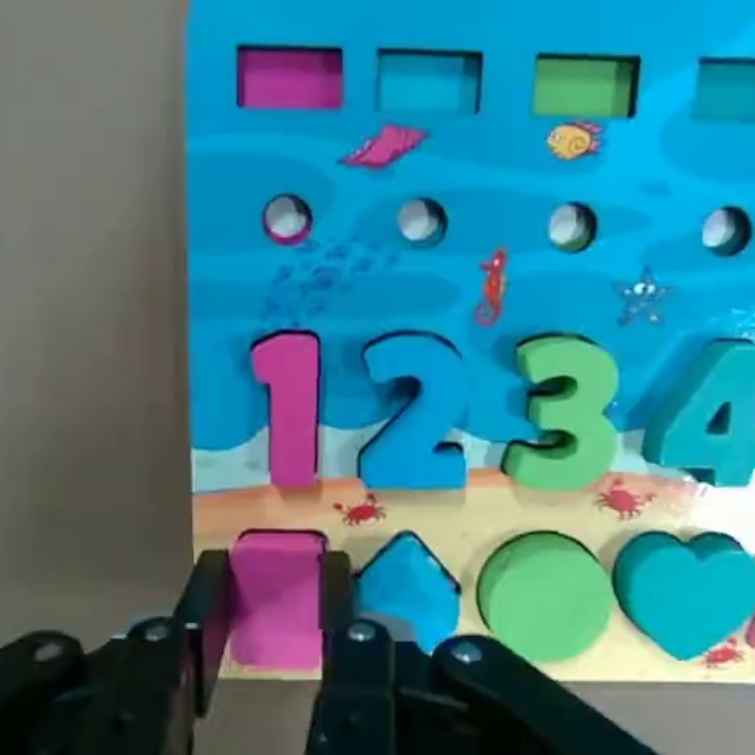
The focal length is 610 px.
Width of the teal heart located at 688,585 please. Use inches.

1.4 inches

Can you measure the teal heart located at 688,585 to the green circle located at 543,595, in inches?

1.5 inches

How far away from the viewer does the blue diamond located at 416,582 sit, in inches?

6.2 inches

